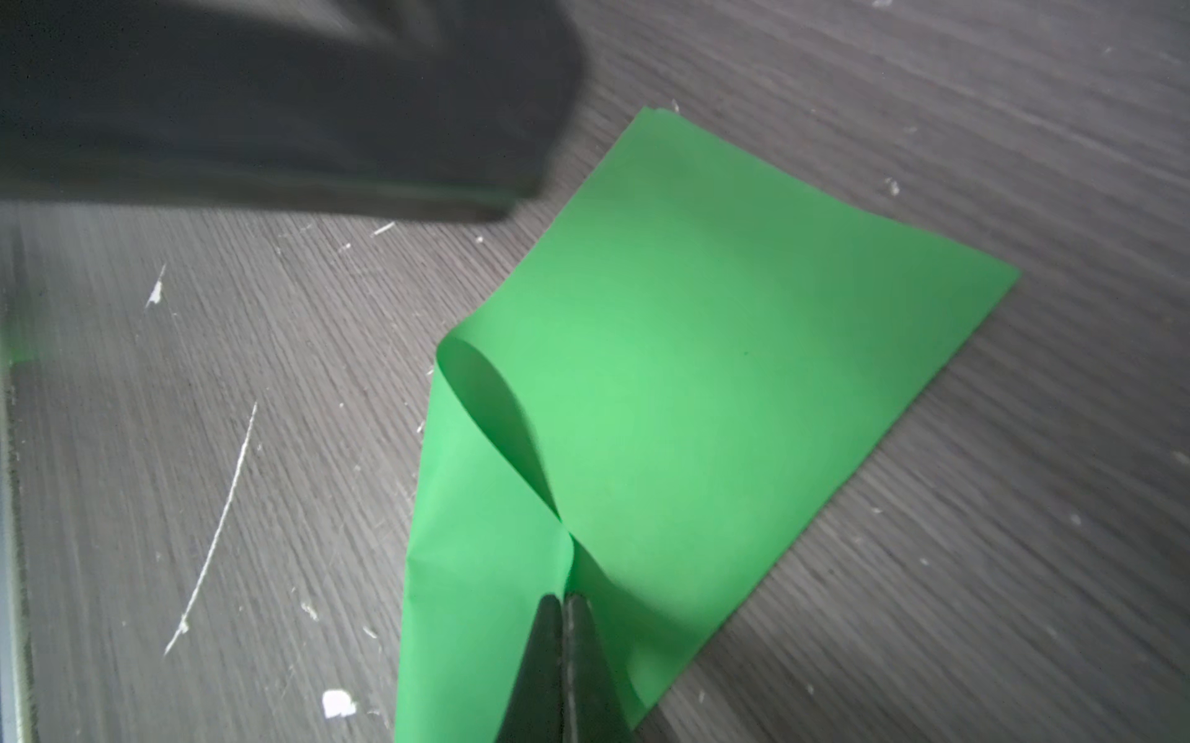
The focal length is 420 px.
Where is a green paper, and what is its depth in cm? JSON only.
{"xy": [721, 326], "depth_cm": 10.1}
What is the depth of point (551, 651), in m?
0.074
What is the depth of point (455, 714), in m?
0.099
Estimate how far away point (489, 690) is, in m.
0.098
